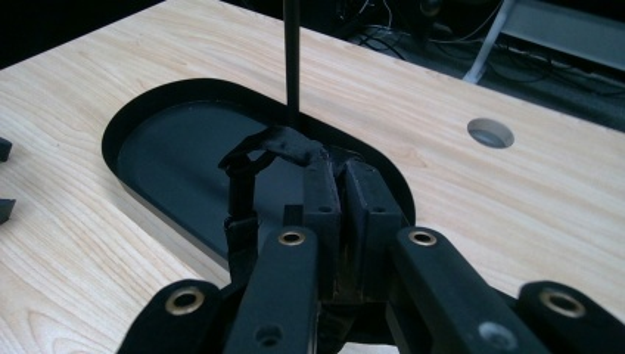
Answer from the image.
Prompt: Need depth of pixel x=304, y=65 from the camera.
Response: 43 centimetres

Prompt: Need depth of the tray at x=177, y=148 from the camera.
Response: 32 centimetres

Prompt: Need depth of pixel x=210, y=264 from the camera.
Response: 24 centimetres

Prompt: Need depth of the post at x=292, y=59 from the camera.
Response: 25 centimetres

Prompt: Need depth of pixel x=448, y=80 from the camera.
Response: 41 centimetres

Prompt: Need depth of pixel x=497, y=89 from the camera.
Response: 153 centimetres

